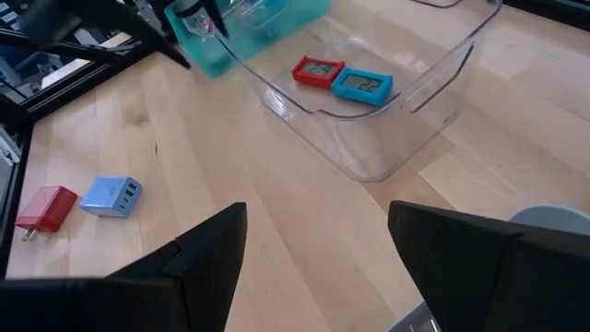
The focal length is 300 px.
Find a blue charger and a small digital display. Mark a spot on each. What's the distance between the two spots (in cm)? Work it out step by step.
Blue charger: pixel (109, 199), depth: about 35.4 cm
Small digital display: pixel (363, 83), depth: about 34.6 cm
Difference in the image plane: about 32.9 cm
Depth difference = 35.4 - 34.6 = 0.8 cm
Total distance = sqrt(difference in the image plane^2 + depth difference^2) = sqrt(32.9^2 + 0.8^2) = 32.9 cm
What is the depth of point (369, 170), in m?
0.300
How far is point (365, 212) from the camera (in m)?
0.276
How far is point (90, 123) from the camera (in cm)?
52.5
